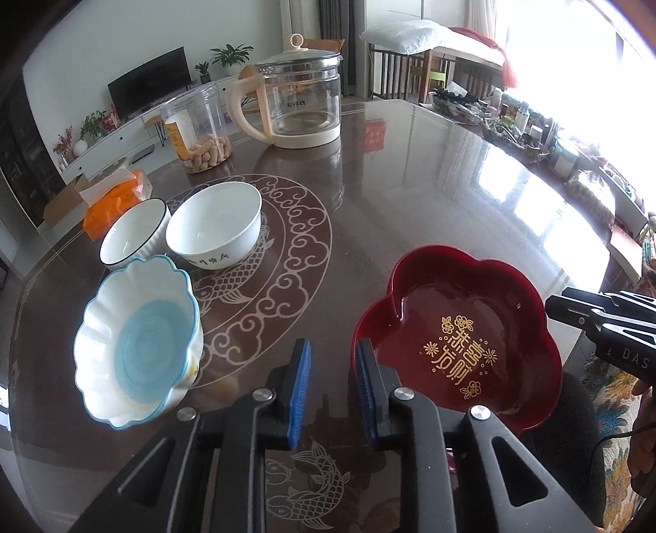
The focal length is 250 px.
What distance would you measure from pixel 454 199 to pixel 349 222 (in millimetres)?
161

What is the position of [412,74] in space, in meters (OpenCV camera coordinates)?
(0.695, -1.790, 1.552)

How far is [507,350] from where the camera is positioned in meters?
0.176

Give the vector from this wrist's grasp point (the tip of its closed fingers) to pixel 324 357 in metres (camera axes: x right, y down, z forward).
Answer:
(-0.006, 0.028, 0.074)

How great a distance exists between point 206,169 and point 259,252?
0.252 metres

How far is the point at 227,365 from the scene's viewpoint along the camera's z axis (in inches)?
7.91

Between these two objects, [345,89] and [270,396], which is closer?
[270,396]

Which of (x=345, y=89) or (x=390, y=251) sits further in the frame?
(x=345, y=89)

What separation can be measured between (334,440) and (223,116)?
497 mm

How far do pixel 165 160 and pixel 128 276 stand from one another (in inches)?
78.40

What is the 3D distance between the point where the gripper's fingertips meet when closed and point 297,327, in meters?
0.095

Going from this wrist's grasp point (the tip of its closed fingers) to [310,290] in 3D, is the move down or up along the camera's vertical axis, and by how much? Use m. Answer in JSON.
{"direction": "up", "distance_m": 0.027}

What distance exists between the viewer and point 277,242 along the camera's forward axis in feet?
0.910

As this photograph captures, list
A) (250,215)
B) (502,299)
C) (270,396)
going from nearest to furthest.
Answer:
(270,396), (502,299), (250,215)

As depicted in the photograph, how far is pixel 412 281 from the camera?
0.208m

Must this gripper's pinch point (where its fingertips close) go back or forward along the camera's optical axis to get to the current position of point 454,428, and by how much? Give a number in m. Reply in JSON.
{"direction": "back", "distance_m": 0.068}

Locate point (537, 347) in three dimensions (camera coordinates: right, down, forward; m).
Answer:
(0.174, 0.055, 0.156)

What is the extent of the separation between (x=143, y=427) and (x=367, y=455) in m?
0.209

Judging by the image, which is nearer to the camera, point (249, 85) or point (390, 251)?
point (390, 251)

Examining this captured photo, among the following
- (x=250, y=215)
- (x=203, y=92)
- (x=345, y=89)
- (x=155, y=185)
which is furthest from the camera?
(x=345, y=89)

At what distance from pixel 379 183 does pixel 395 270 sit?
199mm

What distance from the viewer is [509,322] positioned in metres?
0.186

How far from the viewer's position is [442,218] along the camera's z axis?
29.3 cm

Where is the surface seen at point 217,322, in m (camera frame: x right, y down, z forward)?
(-0.110, 0.039, 0.225)

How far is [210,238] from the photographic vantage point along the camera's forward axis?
259 millimetres

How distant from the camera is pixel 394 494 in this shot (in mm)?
137

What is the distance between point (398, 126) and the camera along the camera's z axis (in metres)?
0.464
